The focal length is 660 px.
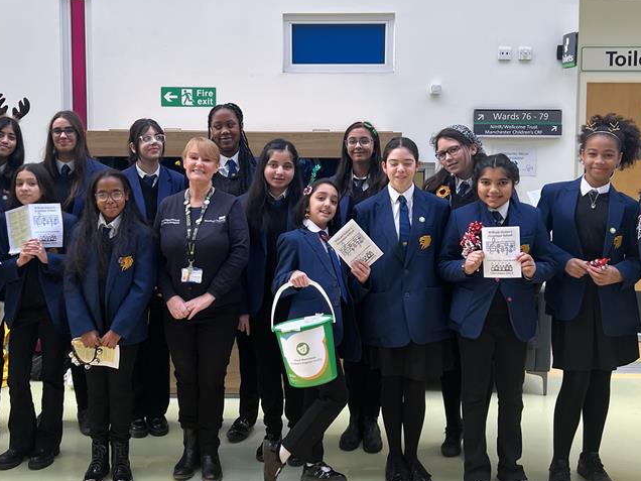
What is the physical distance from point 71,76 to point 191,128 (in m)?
1.14

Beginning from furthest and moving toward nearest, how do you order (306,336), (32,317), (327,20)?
(327,20), (32,317), (306,336)

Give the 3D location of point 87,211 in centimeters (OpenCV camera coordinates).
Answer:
(-118, -15, 328)

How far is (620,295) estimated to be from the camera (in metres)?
3.38

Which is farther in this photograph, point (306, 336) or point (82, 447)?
point (82, 447)

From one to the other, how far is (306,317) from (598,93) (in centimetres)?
468

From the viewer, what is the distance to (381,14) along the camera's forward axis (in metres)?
5.44

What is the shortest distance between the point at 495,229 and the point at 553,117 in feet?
9.33

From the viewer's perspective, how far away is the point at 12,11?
533 cm

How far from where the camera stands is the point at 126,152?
491 centimetres

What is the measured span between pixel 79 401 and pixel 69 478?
67 centimetres

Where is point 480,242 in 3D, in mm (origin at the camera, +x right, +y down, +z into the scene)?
(774, 5, 3228)

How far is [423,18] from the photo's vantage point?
215 inches

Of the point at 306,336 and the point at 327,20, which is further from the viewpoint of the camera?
the point at 327,20

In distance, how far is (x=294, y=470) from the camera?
3.75 metres

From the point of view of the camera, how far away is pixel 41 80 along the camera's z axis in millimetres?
5402

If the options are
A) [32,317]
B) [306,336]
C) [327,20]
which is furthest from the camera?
[327,20]

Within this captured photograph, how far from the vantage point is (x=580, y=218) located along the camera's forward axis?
11.1ft

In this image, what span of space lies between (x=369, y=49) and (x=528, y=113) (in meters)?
1.44

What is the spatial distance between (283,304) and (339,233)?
1.55 ft

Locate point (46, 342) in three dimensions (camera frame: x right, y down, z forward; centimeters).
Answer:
(-152, 56, 364)

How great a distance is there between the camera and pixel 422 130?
219 inches

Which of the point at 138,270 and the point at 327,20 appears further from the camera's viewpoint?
the point at 327,20
